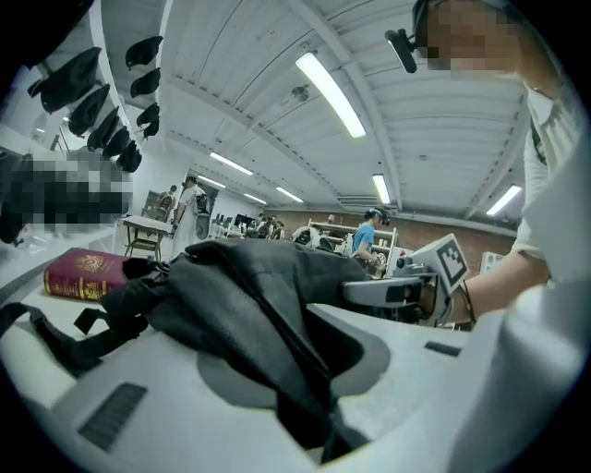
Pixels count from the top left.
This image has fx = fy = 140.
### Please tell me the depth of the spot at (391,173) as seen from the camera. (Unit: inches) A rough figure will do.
84 in.

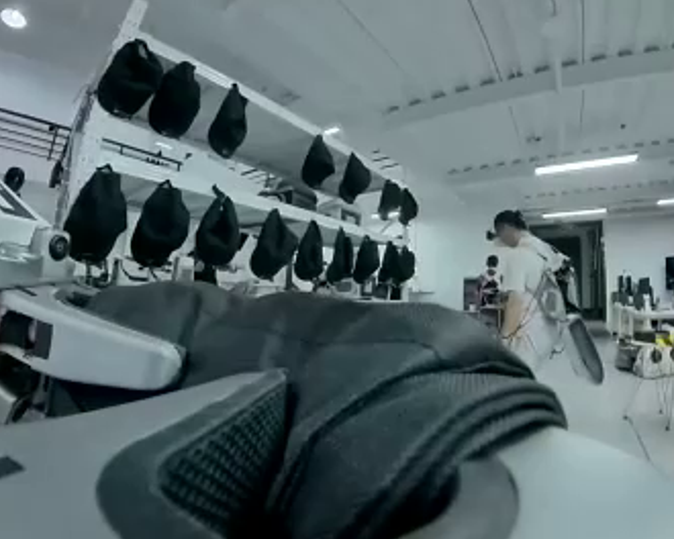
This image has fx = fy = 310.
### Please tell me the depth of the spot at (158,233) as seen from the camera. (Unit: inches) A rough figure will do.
29 in.

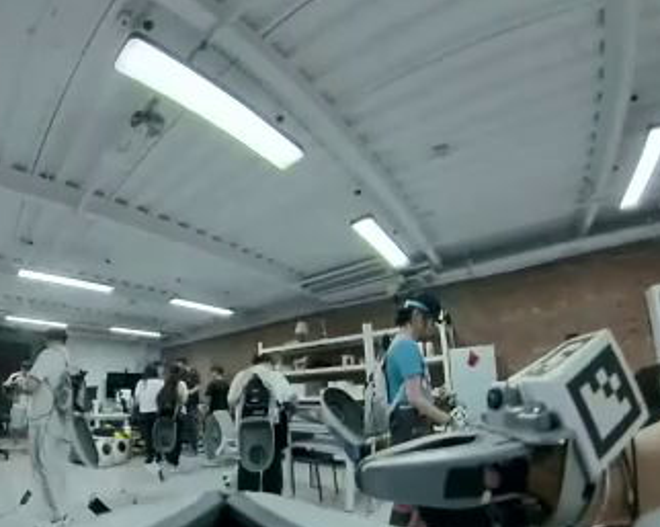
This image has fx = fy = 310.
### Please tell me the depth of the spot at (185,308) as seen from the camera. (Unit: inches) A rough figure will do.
179 in.

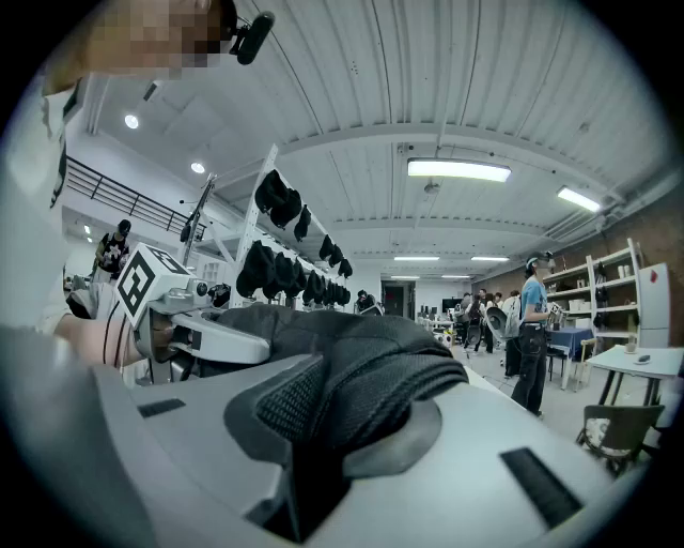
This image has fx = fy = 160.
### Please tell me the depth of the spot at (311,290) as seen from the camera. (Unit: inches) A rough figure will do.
47 in.

